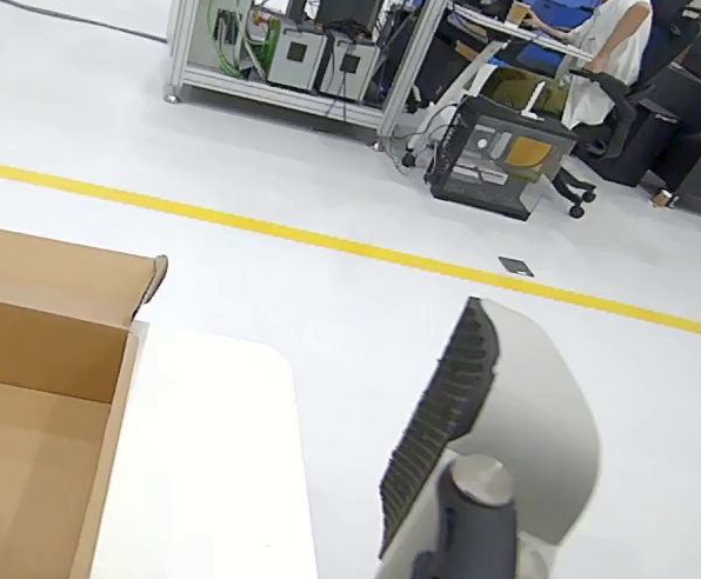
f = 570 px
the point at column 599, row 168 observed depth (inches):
164.4
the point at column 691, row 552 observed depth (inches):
62.7
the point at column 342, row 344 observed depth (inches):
70.1
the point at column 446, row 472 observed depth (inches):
3.5
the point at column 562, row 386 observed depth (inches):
3.9
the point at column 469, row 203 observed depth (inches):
123.4
